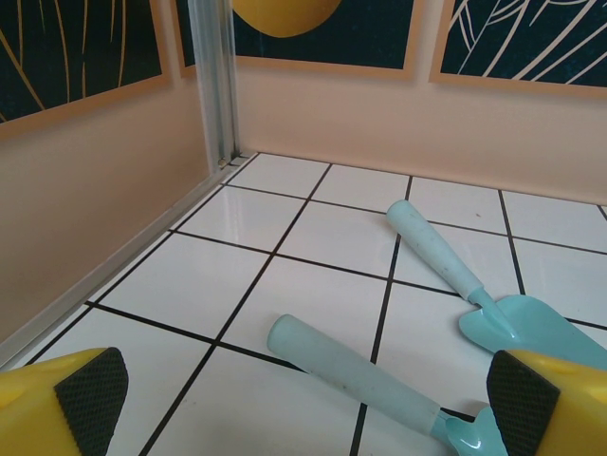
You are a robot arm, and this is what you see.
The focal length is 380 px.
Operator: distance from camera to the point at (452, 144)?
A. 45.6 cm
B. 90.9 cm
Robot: A
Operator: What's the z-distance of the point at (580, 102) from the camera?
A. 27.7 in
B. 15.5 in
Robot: B
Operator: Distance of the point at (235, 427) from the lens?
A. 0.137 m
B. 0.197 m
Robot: B
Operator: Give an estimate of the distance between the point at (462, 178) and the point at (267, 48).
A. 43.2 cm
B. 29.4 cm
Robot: B
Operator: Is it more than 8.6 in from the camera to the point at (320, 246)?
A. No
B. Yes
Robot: B
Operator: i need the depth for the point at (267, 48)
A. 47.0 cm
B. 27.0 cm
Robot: A
